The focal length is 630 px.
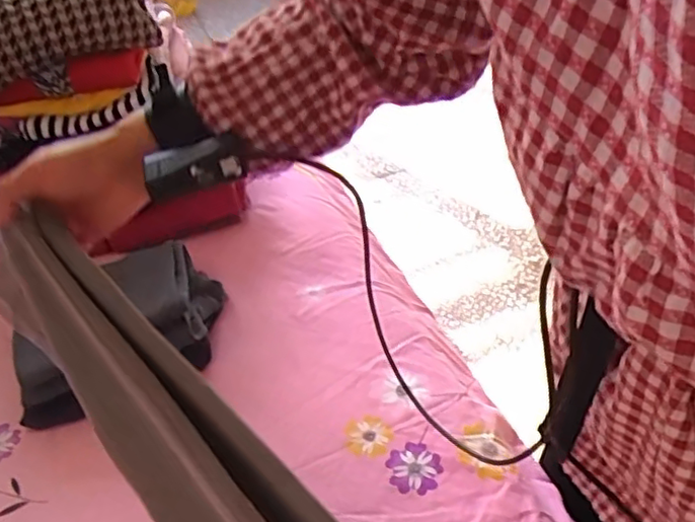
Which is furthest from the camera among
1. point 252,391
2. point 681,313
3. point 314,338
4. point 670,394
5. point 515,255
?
point 515,255

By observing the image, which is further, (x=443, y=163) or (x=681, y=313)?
(x=443, y=163)

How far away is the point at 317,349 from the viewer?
81.2 centimetres

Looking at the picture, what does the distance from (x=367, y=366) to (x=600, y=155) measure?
0.564m

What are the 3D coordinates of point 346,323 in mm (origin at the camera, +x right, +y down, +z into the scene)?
(-2, 84, 842)

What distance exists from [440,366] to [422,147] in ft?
4.138

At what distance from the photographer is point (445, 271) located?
165.4cm

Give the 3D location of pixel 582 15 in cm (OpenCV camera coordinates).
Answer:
(7.9, -8.3, 22.9)

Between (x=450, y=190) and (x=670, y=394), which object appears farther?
(x=450, y=190)

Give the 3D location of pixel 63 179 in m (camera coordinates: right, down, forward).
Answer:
(-0.207, -0.059, 0.449)

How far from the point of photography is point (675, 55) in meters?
0.152

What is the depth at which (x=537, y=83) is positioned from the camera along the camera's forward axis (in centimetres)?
26.0

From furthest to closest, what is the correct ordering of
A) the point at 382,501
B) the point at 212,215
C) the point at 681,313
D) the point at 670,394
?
the point at 212,215, the point at 382,501, the point at 670,394, the point at 681,313

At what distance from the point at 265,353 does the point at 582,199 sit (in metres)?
0.583

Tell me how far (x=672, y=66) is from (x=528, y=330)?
1.408 m

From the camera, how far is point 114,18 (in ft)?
2.778

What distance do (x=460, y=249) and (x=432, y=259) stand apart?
85 millimetres

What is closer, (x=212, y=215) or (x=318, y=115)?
(x=318, y=115)

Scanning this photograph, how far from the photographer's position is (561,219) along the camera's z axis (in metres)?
0.292

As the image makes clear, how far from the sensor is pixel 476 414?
28.88 inches

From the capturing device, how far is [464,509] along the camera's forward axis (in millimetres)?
639

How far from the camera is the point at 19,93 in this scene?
0.845 m

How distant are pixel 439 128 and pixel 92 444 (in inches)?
60.59
